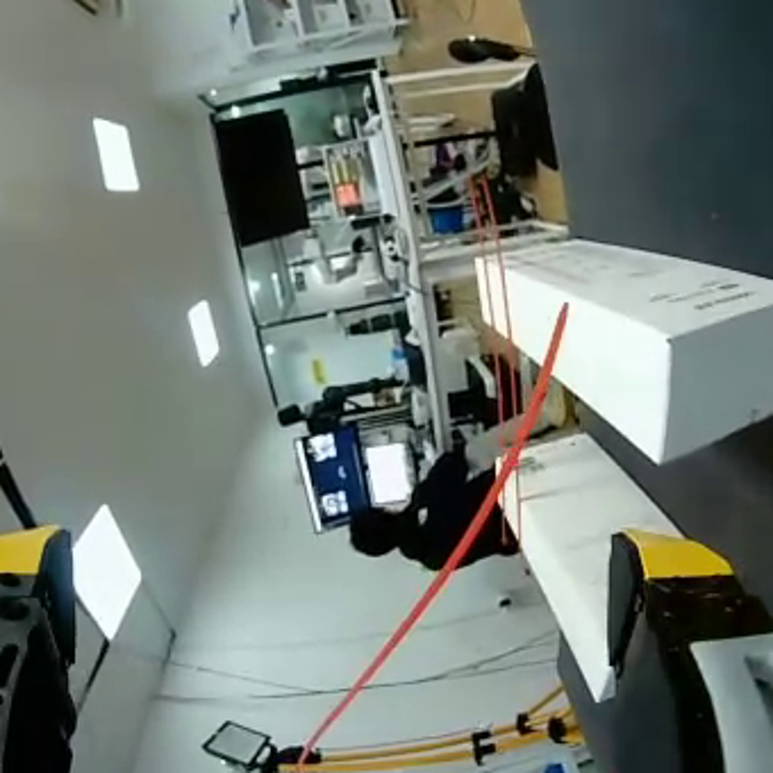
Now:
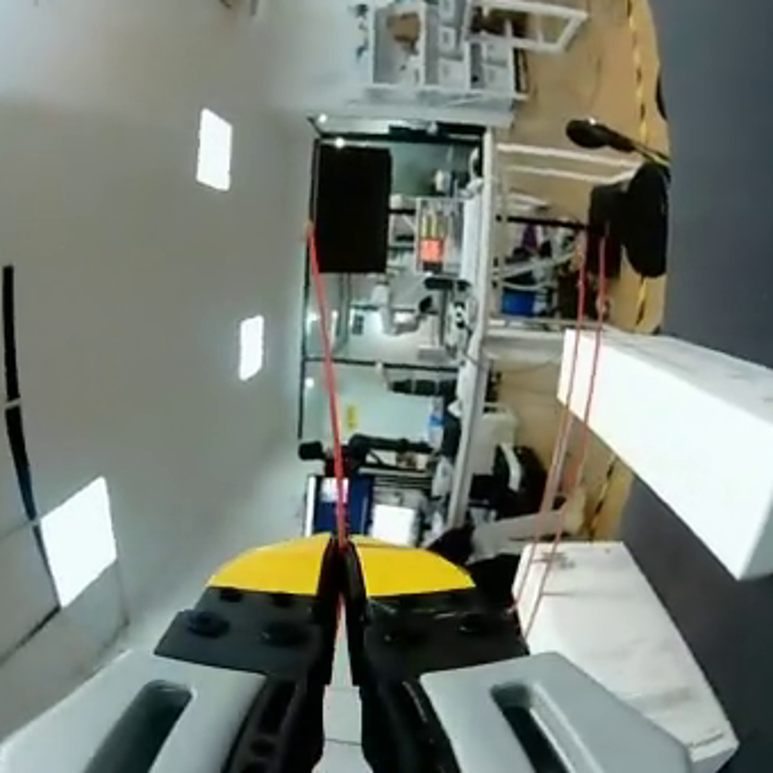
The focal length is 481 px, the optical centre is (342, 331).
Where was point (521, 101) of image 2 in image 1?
[404, 25]
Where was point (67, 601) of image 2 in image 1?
[112, 633]
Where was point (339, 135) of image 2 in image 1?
[233, 104]
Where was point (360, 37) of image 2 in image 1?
[230, 5]
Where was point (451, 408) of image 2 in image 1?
[408, 338]
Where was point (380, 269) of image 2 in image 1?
[304, 225]
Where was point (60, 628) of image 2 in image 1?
[115, 660]
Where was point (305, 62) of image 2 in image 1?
[182, 44]
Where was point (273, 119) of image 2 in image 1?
[165, 107]
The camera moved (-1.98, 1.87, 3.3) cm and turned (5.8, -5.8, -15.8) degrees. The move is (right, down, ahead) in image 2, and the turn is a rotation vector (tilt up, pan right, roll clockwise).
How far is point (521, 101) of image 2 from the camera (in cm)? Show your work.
In image 1: (404, 25)
Lens distortion: too large to triangulate
Estimated depth ≈ 393.1 cm
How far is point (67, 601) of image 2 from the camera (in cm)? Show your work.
In image 1: (112, 633)
Lens distortion: too large to triangulate
Estimated depth ≈ 198.8 cm
